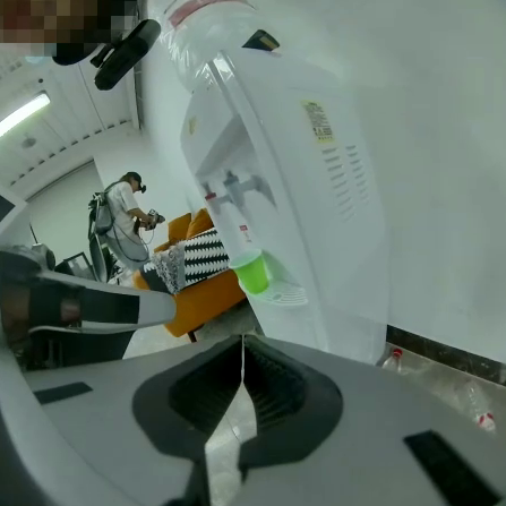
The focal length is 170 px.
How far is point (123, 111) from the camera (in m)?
1.998
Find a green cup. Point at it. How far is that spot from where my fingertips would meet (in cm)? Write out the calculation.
Where the fingertips would meet: pixel (234, 332), depth ≈ 10.7 cm
Green cup: pixel (247, 266), depth ≈ 31.3 cm
Forward = object depth - fingertip depth = 31.3 - 10.7 = 20.6 cm
Right of the fingertips ≈ 1.1 cm
Down from the fingertips ≈ -2.7 cm
Distance = sqrt(forward^2 + right^2 + down^2) = sqrt(20.6^2 + 1.1^2 + (-2.7)^2) = 20.8 cm
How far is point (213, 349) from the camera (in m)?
0.087
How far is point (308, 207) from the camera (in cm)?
20.3
